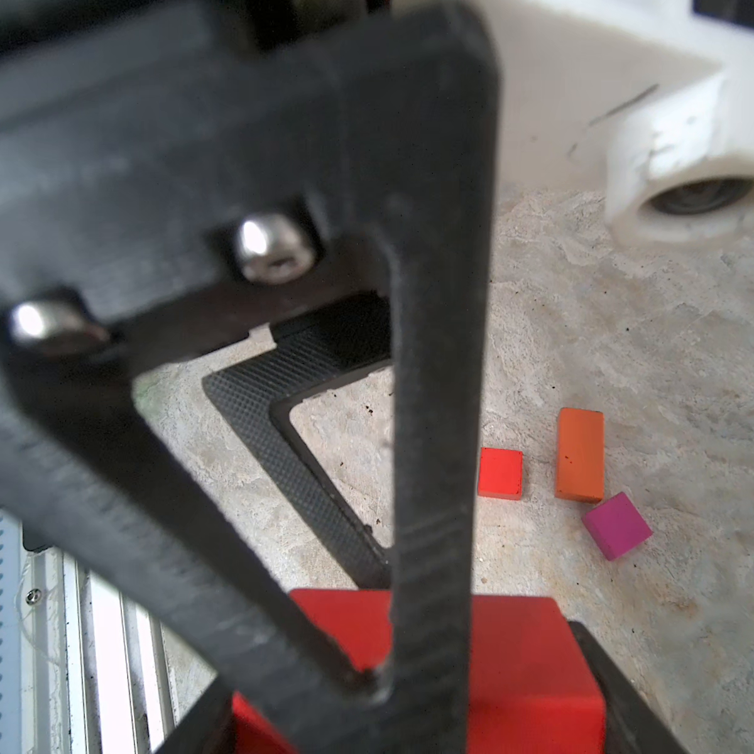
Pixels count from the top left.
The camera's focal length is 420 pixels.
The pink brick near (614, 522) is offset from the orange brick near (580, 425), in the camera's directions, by 0.01 m right, 0.06 m down and 0.03 m back.
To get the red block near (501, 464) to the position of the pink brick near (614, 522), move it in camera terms 0.07 m right, 0.03 m down and 0.02 m back.
